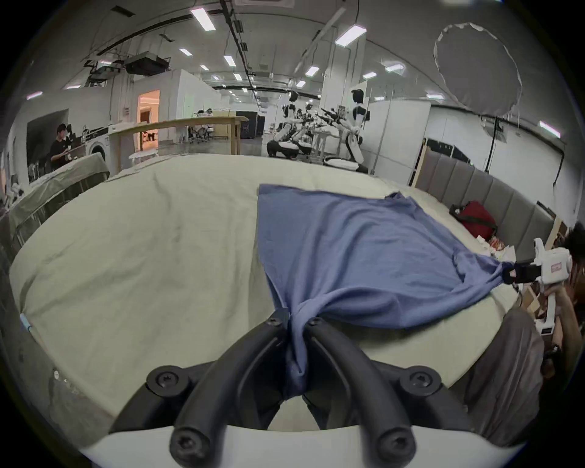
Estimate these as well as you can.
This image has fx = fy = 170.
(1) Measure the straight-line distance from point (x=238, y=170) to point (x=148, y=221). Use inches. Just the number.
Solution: 18.0
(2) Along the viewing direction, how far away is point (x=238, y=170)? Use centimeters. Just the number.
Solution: 65.9
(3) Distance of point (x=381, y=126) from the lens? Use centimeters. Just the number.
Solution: 280.4
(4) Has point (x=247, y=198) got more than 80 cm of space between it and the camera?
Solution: No.
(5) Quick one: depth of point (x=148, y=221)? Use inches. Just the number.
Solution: 10.8
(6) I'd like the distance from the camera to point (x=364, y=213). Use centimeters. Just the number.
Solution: 43.4
